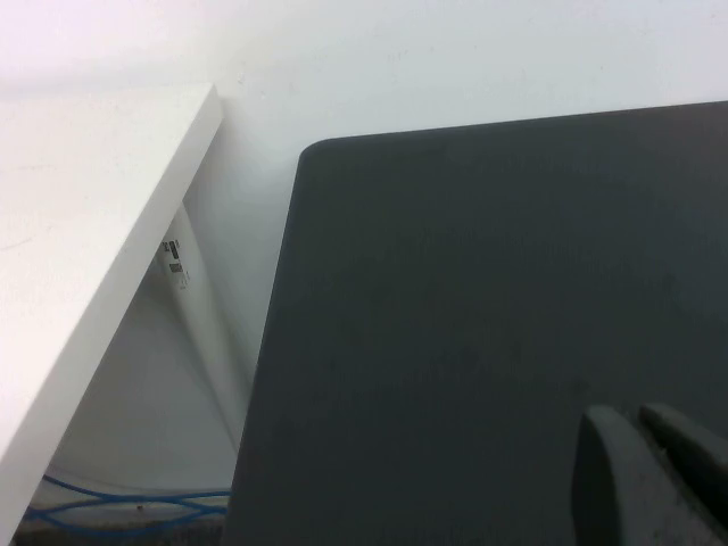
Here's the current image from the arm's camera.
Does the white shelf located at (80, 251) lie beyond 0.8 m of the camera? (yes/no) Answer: No
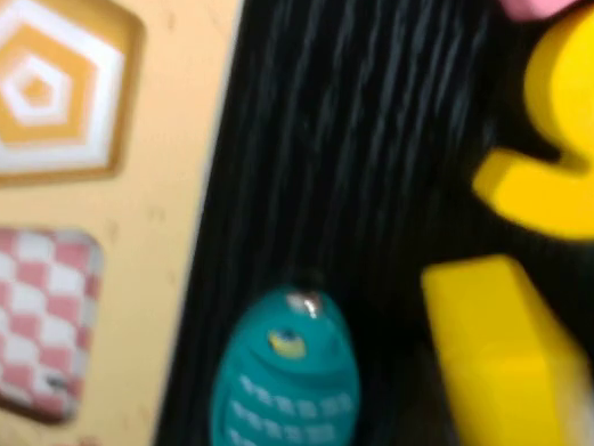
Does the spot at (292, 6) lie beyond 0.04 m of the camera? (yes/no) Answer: Yes
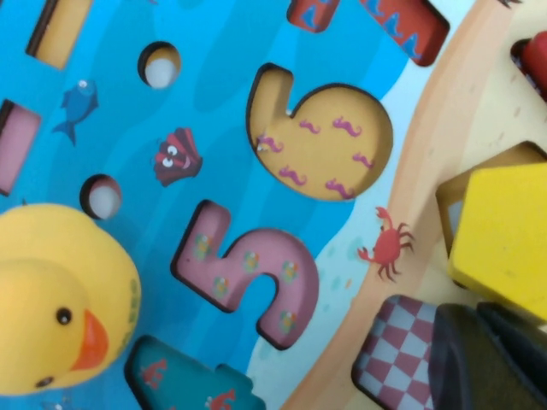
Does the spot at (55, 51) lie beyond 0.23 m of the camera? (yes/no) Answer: No
